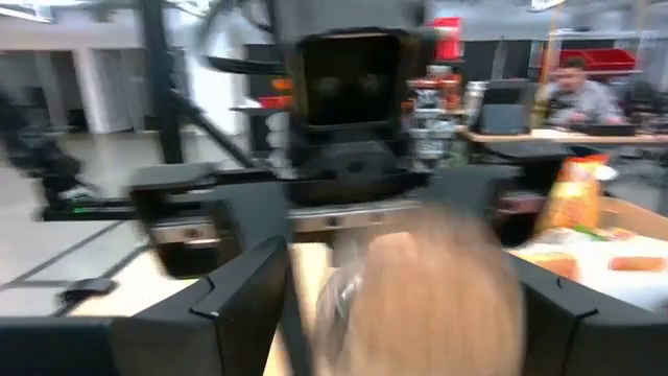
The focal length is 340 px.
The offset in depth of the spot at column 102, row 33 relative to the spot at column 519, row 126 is 195.9 cm.
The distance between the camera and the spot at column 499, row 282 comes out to 7.8 cm.
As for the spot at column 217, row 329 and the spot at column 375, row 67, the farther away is the spot at column 375, row 67.
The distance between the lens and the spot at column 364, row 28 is 12.0 cm.
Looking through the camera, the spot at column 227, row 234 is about 12.5 cm away.
